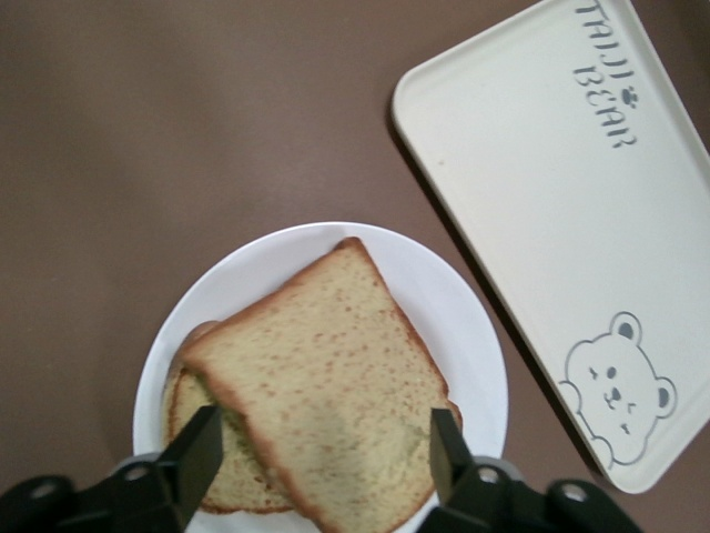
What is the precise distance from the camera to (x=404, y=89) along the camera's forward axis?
0.315 metres

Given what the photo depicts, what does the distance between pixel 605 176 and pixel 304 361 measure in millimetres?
315

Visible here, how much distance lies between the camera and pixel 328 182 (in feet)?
0.970

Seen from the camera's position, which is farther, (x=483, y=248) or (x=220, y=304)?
(x=483, y=248)

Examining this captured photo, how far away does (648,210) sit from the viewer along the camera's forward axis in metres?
0.387

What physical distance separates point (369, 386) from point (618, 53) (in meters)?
0.387

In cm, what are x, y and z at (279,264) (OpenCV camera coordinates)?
(-4.6, -0.2, 25.3)

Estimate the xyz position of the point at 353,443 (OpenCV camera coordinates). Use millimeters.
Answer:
(-2, 91, 223)

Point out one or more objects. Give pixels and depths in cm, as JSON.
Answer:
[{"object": "cream bear tray", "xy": [555, 168], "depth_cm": 35.7}, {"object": "white plate", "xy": [444, 288], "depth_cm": 28.5}]

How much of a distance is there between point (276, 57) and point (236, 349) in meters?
0.200

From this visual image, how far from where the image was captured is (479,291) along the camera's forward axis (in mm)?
327

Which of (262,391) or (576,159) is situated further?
(576,159)

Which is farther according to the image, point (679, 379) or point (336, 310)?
point (679, 379)

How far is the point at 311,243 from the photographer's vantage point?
25.8 centimetres

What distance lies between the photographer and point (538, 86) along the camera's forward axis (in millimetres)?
360

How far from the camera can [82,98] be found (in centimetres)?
25.3

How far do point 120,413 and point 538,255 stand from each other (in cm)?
31.3

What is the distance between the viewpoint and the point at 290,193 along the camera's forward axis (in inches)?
11.28
